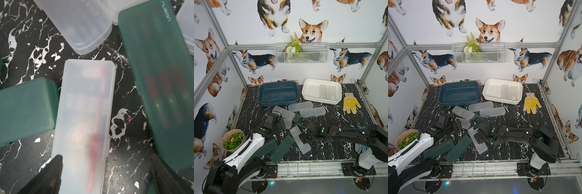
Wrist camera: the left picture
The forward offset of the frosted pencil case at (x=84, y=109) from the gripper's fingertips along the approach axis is five centimetres.
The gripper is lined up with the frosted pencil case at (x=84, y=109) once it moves three centimetres left and two centimetres up.
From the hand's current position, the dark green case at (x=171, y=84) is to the right.
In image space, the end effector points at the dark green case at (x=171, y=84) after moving up.
